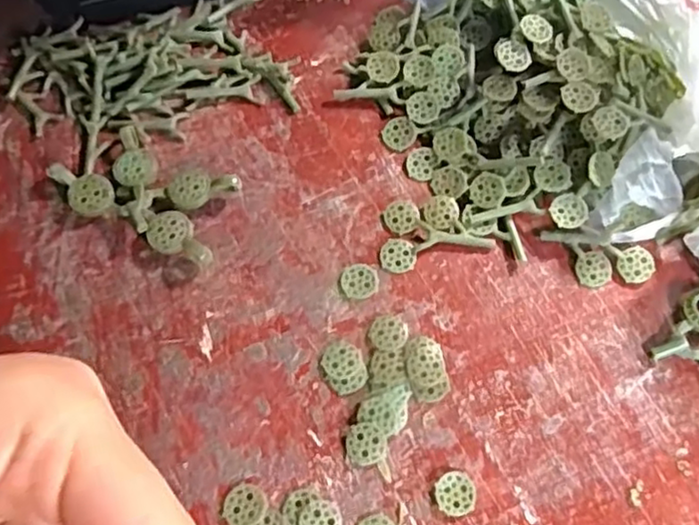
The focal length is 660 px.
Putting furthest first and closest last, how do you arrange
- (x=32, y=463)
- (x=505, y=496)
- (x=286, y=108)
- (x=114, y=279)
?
(x=286, y=108)
(x=114, y=279)
(x=505, y=496)
(x=32, y=463)

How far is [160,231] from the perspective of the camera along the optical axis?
0.210 m

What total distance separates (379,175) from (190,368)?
3.48 inches

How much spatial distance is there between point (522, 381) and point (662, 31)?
0.113 metres

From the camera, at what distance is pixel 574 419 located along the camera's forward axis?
0.649ft

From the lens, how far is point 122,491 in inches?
4.75

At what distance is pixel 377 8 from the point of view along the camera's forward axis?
25.4 centimetres

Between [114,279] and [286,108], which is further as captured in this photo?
[286,108]

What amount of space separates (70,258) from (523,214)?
0.147 metres

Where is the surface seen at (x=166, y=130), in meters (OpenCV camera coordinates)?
(-0.063, -0.046, 0.230)

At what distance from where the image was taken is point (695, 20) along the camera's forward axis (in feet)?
0.624

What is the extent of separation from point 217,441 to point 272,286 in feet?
0.161

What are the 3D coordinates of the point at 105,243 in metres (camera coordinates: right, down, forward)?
(-0.078, -0.006, 0.215)

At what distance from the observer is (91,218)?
8.53 inches

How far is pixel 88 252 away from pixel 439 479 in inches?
5.05

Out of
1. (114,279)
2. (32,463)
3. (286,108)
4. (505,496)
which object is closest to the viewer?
(32,463)

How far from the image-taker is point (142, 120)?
0.756 feet

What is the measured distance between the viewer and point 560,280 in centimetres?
21.5

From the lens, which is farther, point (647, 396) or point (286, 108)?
point (286, 108)

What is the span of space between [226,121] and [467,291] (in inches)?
4.03

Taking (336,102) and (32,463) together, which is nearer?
(32,463)

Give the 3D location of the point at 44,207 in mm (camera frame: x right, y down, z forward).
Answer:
(-99, -18, 219)

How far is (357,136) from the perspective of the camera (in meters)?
0.233
